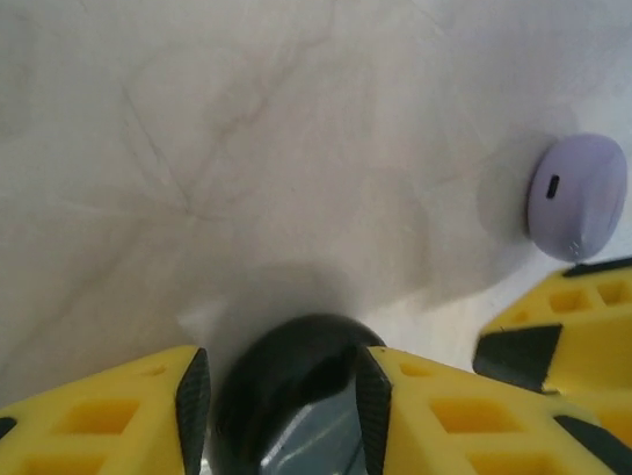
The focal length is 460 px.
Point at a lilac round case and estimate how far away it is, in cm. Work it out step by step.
Location: (579, 185)
Endpoints: (556, 258), (597, 134)
Size in pixels = √((597 − 556)² + (258 − 134)²) = 131 px
Physical size ≈ 4.7 cm
Distance = focal length × physical size / size in pixels = 460 × 4.7 / 131 = 16.5 cm
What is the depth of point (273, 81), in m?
0.094
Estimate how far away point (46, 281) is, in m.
0.076
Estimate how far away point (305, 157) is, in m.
0.103
